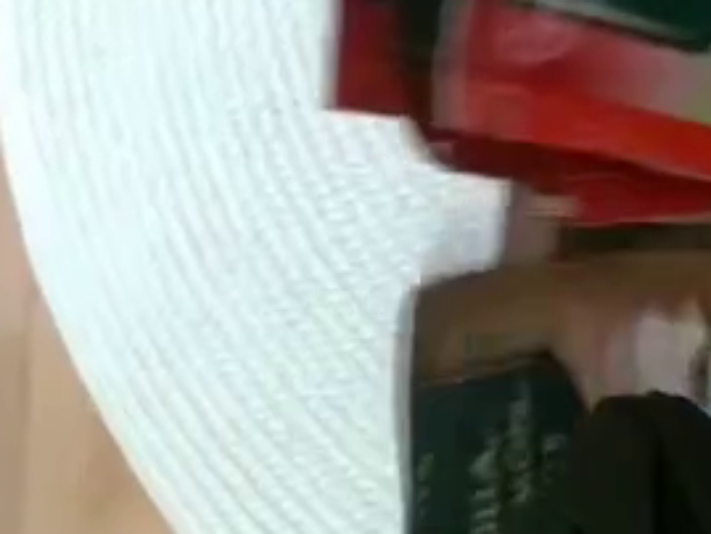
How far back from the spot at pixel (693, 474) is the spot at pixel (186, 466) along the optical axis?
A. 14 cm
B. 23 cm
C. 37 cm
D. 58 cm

A

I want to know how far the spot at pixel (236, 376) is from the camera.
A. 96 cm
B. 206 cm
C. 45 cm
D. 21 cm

D

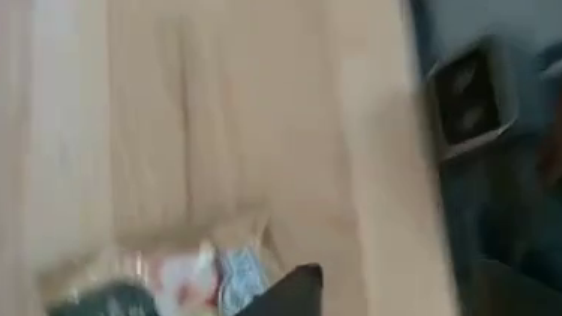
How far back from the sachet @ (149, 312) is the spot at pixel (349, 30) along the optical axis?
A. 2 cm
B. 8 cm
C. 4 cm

B

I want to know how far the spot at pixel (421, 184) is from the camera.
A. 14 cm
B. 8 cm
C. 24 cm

C

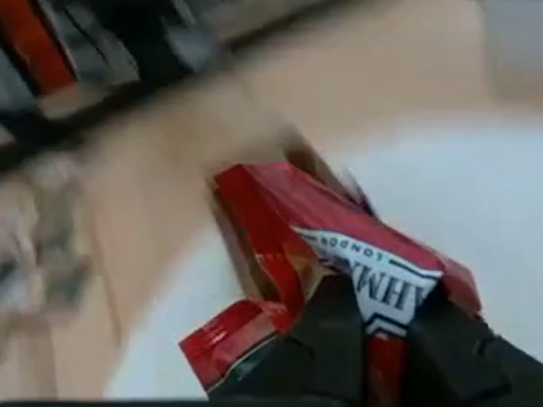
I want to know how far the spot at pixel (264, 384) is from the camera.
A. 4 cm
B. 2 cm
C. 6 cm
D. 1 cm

C

